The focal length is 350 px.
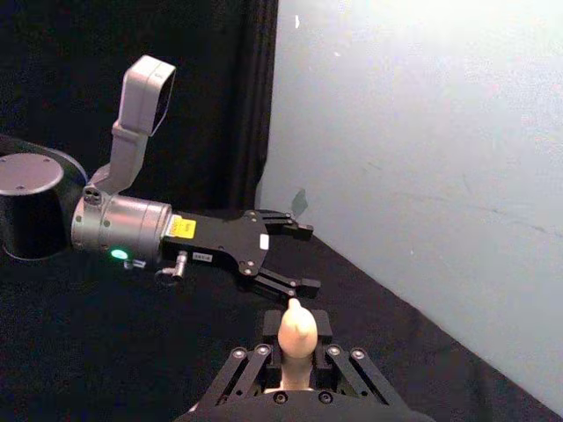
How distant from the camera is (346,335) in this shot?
1.410ft

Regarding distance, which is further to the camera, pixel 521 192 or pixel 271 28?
pixel 271 28

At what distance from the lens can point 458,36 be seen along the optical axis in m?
0.45

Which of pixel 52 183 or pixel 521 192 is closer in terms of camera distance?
pixel 52 183

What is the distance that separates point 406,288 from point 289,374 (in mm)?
446

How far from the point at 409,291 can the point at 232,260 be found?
34.0cm

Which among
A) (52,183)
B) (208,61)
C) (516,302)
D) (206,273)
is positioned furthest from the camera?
(208,61)

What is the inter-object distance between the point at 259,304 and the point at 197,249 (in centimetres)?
18.5

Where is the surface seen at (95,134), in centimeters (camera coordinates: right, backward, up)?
(-43.2, -80.6, 18.1)

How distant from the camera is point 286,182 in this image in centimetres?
87.2

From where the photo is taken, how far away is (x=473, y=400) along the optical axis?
0.35 m

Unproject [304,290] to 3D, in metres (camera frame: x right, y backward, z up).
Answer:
(0.023, -0.312, -0.071)

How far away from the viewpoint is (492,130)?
41.8 cm

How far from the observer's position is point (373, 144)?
1.967ft

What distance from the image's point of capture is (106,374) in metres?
0.32

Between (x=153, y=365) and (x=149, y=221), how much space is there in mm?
148

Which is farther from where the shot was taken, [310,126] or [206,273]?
[310,126]

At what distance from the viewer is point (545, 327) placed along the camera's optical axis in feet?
1.22

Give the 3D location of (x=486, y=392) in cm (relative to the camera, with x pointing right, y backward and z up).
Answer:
(22.0, -36.6, -19.4)

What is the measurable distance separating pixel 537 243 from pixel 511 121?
0.467ft

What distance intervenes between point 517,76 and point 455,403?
0.36m

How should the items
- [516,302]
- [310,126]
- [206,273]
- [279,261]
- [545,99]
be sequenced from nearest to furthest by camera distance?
[545,99], [516,302], [206,273], [279,261], [310,126]

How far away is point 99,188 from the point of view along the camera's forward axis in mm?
283
